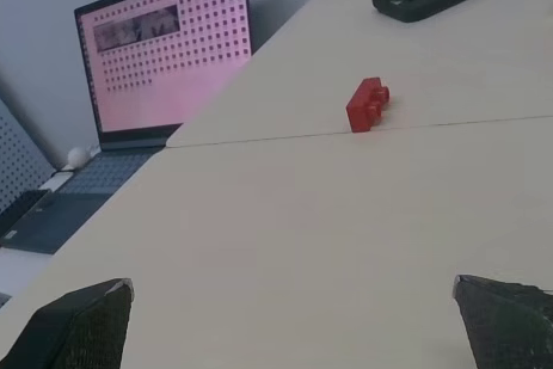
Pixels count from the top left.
[INFO] the small red block width: 2 centimetres.
[INFO] range to the laptop: 83 centimetres.
[INFO] the small red block observed depth: 29 centimetres.
